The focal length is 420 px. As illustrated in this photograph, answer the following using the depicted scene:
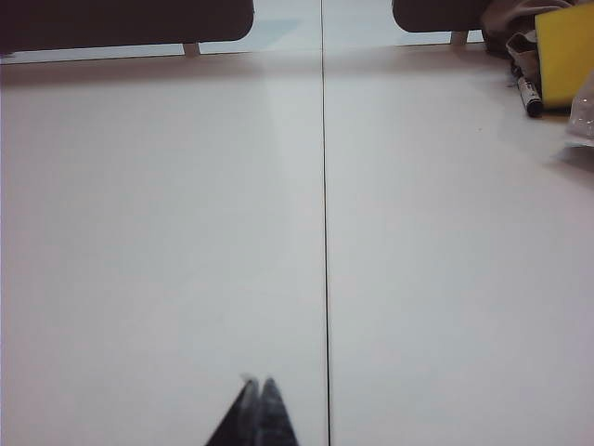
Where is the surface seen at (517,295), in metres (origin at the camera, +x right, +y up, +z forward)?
(0.131, -0.045, 0.258)

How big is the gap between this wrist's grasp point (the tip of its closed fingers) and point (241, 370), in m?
0.140

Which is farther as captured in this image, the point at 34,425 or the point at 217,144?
the point at 217,144

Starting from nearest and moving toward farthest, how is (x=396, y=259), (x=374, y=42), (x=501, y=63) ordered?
(x=396, y=259)
(x=501, y=63)
(x=374, y=42)

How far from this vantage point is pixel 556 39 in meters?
0.433

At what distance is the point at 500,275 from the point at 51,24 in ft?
2.259

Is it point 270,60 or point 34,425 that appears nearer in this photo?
point 34,425

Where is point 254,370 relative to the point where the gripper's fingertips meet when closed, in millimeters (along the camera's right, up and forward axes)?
(-17, -42, 131)

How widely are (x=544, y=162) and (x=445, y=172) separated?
9.0 cm

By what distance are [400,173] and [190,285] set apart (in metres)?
0.203

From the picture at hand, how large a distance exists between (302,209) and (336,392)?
15.7 cm

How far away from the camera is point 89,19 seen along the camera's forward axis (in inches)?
24.26

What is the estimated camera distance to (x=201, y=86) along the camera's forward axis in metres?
0.554

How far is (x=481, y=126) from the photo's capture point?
0.432 metres

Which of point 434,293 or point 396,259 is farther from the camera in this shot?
point 396,259

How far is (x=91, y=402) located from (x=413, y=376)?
166 mm

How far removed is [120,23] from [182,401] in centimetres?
59.2

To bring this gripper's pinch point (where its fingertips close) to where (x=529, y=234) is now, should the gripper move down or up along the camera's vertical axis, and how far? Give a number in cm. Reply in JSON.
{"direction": "up", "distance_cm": 2.8}

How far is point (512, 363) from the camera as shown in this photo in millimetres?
222

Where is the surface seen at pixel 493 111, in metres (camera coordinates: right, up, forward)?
(0.206, 0.118, 0.458)

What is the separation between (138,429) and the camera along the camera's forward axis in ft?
0.670

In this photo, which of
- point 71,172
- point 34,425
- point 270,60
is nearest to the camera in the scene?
point 34,425

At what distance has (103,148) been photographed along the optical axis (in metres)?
0.433

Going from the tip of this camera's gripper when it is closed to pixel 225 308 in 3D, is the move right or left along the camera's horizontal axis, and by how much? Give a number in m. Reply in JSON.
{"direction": "left", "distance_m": 0.039}

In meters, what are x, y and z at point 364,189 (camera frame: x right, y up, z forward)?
(0.052, 0.027, 0.355)

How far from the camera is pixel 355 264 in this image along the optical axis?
285 mm

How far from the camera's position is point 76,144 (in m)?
0.443
